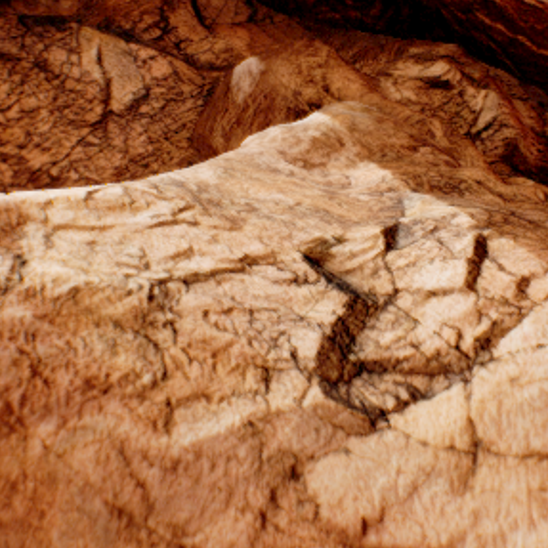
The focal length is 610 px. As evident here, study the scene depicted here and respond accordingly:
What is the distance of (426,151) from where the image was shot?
1110 centimetres

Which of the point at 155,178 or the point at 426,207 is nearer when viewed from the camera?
the point at 426,207

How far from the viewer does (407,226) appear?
23.9 ft

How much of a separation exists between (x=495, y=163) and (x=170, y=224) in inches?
345

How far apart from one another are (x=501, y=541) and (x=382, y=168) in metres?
6.30

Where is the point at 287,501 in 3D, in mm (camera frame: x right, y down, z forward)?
(140, 1646, 4982)

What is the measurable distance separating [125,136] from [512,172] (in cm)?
937

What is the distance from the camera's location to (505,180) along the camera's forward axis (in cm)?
1217

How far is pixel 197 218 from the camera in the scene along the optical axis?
7.50m

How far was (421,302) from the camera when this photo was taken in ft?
20.6

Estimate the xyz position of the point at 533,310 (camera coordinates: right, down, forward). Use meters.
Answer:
(2.54, 0.34, 5.84)

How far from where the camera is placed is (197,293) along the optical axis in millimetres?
6130

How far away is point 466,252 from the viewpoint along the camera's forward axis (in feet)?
21.6

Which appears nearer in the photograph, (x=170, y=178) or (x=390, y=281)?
(x=390, y=281)

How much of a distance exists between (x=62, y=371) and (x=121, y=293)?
85 centimetres

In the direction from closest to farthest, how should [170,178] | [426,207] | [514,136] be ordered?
[426,207]
[170,178]
[514,136]

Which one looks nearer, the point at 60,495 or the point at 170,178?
the point at 60,495

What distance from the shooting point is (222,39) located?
17671mm

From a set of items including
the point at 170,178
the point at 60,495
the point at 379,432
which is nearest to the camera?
the point at 60,495

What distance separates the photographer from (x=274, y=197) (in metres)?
8.30

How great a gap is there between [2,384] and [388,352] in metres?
3.27

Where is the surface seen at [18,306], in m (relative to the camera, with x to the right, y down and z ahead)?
(-2.10, 0.21, 5.57)

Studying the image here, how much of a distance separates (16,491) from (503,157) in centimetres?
1188
